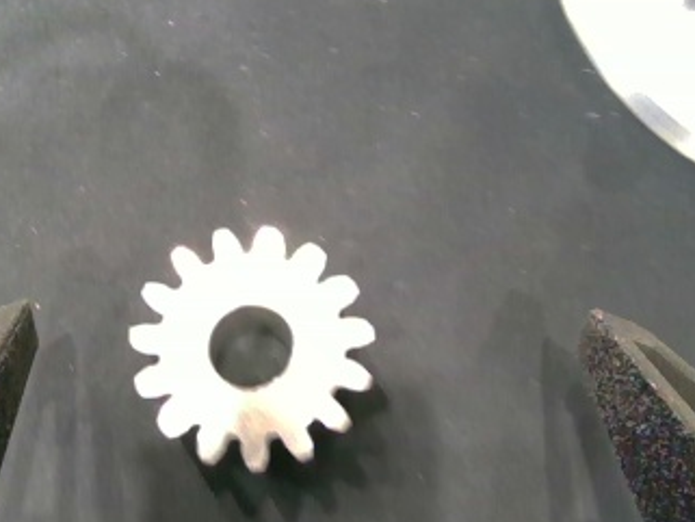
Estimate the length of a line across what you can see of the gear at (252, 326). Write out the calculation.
Real span ≈ 3.9 cm
Opposite edges: (252, 243), (252, 468)
Span in pixels = 468 - 243 = 225 px
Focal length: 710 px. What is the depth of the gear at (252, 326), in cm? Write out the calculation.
Distance from the camera = focal length · real span / span in pixels = 710 · 3.9 / 225 = 12.3 cm
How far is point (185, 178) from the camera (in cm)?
15.3
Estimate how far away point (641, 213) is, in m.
0.15
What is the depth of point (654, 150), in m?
0.15
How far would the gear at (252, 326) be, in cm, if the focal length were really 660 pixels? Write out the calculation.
Distance from the camera = focal length · real span / span in pixels = 660 · 3.9 / 225 = 11.4 cm
